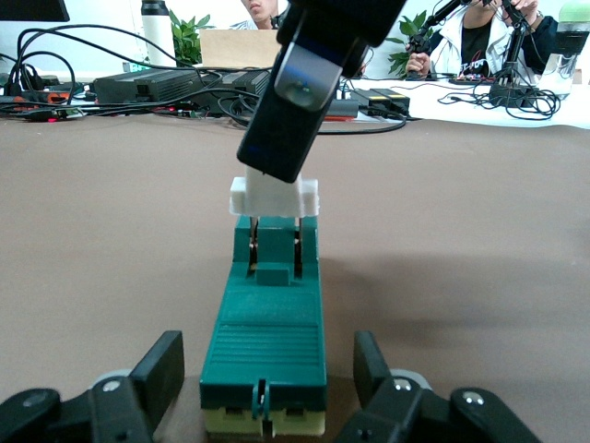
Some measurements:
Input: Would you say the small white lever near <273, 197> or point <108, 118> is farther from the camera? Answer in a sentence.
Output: The farther one is point <108, 118>.
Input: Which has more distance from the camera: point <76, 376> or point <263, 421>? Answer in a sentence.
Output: Point <76, 376> sits farther back.
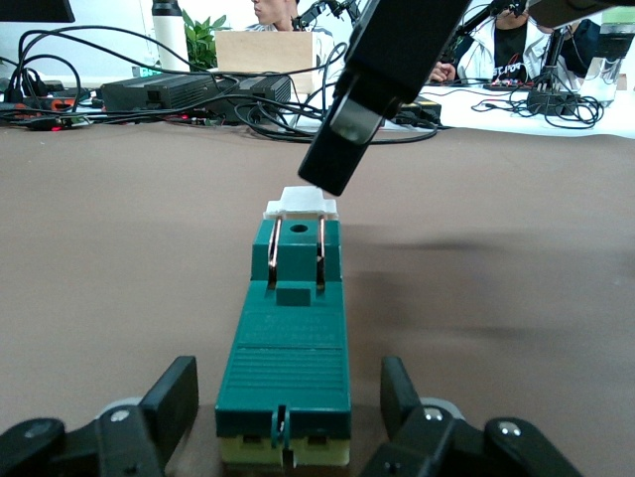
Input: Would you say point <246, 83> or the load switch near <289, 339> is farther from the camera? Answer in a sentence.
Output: The farther one is point <246, 83>.
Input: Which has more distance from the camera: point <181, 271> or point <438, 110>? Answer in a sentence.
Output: Point <438, 110> sits farther back.
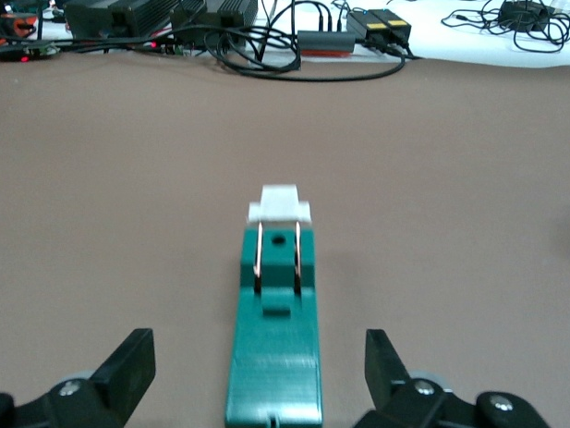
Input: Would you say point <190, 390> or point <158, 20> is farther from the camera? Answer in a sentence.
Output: The farther one is point <158, 20>.
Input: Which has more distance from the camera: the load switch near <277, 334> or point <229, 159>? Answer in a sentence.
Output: Point <229, 159> sits farther back.
